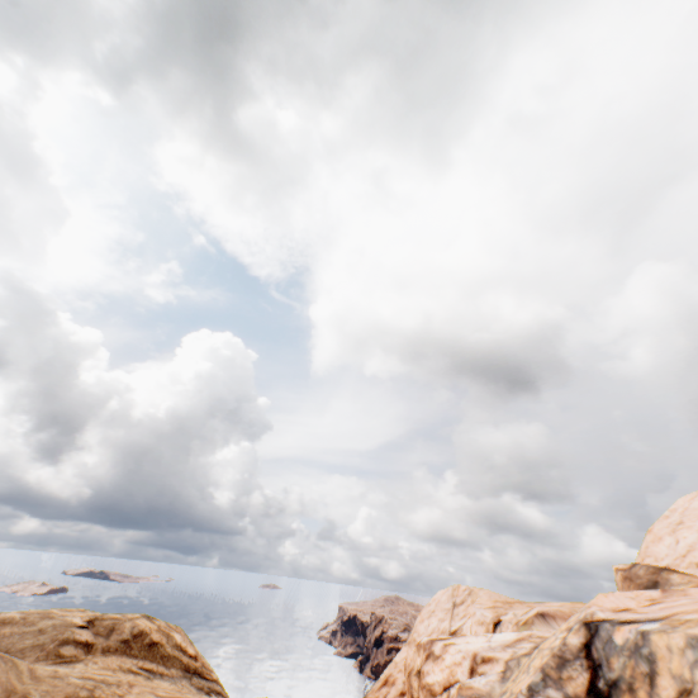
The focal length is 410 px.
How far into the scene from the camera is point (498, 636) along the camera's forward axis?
26.1m

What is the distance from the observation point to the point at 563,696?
17698mm

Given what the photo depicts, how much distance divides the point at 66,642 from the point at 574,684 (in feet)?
65.2

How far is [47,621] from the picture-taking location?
8918 millimetres

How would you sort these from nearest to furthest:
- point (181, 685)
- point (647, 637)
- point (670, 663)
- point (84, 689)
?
point (84, 689), point (181, 685), point (670, 663), point (647, 637)

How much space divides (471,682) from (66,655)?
22.8 meters

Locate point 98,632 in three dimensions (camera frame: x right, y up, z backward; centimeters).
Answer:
(-570, -642, -882)

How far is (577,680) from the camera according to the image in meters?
17.8

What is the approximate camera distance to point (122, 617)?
966 cm

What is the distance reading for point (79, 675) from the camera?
21.9ft

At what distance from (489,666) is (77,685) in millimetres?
25203

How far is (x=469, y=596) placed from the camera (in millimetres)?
60892

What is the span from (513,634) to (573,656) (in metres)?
8.49

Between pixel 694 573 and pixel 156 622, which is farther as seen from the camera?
pixel 694 573

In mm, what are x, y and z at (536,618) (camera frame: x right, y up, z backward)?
(18484, -27149, -41627)

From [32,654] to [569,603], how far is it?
55.8m

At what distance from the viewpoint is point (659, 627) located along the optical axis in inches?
646

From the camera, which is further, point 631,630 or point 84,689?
point 631,630

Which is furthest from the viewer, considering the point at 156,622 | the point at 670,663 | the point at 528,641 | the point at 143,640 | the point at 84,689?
the point at 528,641

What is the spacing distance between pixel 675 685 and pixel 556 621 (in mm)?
31989

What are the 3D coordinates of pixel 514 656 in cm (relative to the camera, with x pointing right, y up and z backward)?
(919, -1742, -2336)

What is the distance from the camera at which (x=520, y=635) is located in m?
25.5

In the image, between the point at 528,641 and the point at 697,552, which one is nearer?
the point at 528,641
